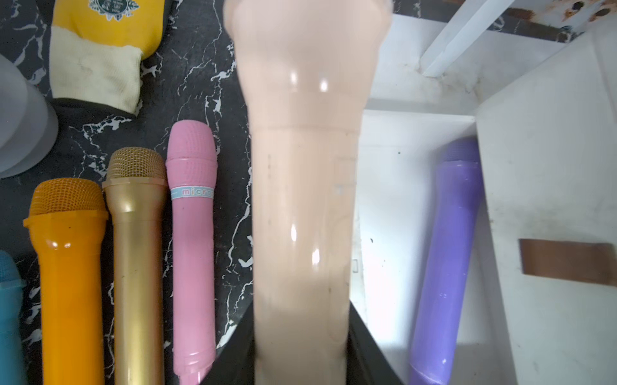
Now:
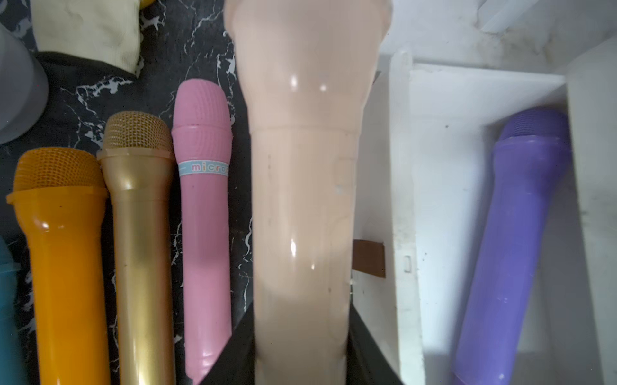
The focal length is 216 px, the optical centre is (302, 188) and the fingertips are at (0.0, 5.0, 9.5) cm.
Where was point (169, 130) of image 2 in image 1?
[163, 161]
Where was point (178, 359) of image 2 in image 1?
[167, 364]
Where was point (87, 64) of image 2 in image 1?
[94, 107]
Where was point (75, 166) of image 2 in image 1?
[82, 193]
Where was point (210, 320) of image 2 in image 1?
[196, 324]
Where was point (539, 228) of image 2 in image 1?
[469, 235]
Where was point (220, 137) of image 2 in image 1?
[206, 166]
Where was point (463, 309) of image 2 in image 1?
[418, 308]
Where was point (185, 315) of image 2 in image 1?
[175, 320]
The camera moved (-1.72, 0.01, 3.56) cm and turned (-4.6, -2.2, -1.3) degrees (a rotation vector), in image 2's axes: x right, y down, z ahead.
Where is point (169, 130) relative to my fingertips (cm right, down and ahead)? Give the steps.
In image 1: (163, 161)
Lens distortion: small, but non-square pixels can throw off triangulation
Depth ~ 17.9 cm
Right of the camera ~ -11.0 cm
Down from the camera ~ -4.5 cm
From the fingertips = (right, down, depth) - fingertips = (-11.0, -4.5, 17.9) - (0.0, 5.0, 9.5) = (-11.0, -9.5, 8.4) cm
Between the fingers? no
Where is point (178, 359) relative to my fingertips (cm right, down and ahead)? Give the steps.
In image 1: (167, 364)
Lens distortion: small
Corrected for the turn = (167, 364) rotated by (4.6, 2.2, 1.3) degrees = (182, 331)
Disparity in y = 331 - 359 = -28 px
Pixels from centre = 331 - 188 = 143 px
Depth = (focal length * move down - pixels from centre * move ahead) / disparity = (216 * 0.01 - 143 * 3.56) / (-28) = (2.16 - 509.08) / (-28) = -506.92 / (-28) = 18.1 cm
Right of the camera ~ -10.4 cm
Down from the camera ~ 13.5 cm
From the fingertips = (right, down, depth) - fingertips = (-10.4, 13.5, 18.1) - (0.0, 5.0, 9.5) = (-10.4, 8.5, 8.6) cm
Between the fingers? no
